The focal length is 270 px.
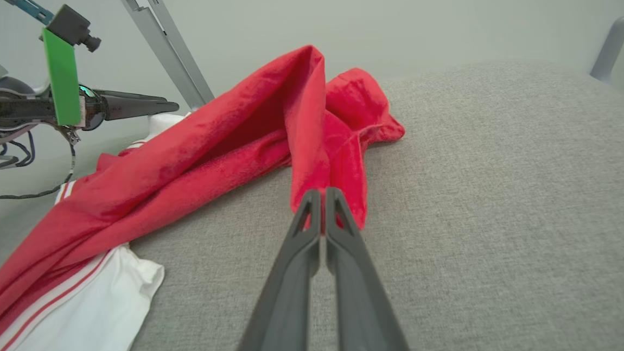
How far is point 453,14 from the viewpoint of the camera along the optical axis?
535 millimetres

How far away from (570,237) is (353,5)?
534 millimetres

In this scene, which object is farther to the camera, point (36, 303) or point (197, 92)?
point (197, 92)

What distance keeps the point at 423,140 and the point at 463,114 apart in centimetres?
5.2

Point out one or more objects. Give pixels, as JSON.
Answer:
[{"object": "green tag", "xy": [62, 79]}]

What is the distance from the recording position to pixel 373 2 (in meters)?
0.52

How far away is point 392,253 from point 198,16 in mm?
595

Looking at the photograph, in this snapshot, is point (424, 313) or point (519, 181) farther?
point (519, 181)

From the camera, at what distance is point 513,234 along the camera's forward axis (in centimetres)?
15.2

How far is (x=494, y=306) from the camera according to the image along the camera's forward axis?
13.0 centimetres

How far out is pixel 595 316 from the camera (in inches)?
4.63

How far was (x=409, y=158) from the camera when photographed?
0.21 meters

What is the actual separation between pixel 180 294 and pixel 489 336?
17.3 centimetres

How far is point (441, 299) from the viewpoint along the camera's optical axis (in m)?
0.14

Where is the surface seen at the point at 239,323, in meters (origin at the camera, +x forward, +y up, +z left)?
(0.149, -0.083, 0.040)

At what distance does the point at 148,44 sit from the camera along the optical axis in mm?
569

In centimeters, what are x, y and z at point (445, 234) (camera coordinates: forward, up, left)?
(16.0, -3.5, -8.1)
